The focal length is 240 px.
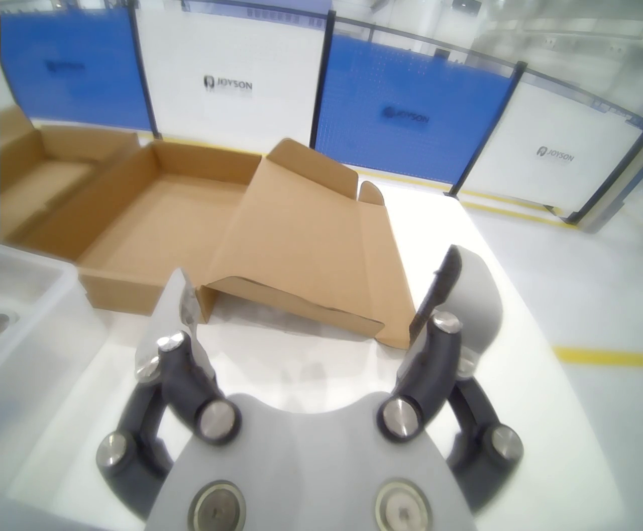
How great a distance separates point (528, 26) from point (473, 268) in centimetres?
282.3

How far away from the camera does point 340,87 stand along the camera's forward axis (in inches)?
75.91

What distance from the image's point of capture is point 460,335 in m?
0.07

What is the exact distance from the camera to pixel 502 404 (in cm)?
26.1

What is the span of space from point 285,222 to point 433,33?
2301mm

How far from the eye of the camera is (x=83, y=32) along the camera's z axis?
5.711 feet

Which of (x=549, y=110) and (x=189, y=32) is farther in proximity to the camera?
(x=549, y=110)

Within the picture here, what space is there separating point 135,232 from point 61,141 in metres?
0.31

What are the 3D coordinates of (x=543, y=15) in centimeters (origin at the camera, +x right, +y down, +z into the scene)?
(176.8, -181.7, 154.1)

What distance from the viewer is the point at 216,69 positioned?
190.6 cm

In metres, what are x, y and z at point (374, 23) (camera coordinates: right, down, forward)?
(0.460, -1.677, 1.652)

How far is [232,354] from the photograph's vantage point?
0.26 metres

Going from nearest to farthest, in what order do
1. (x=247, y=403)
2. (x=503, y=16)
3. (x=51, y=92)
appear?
(x=247, y=403), (x=503, y=16), (x=51, y=92)

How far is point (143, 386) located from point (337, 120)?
238.9 cm

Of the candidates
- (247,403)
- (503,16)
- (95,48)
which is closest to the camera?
(247,403)

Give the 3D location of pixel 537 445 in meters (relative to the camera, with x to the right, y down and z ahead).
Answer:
(0.246, 0.206, 0.233)

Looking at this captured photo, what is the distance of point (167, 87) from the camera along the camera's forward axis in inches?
79.54

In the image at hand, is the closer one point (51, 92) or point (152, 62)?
point (152, 62)

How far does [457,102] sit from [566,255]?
1778mm

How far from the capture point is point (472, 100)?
1931mm

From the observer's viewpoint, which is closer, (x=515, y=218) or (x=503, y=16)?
(x=503, y=16)

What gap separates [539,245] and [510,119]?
1.19 m

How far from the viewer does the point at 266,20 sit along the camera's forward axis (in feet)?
5.52
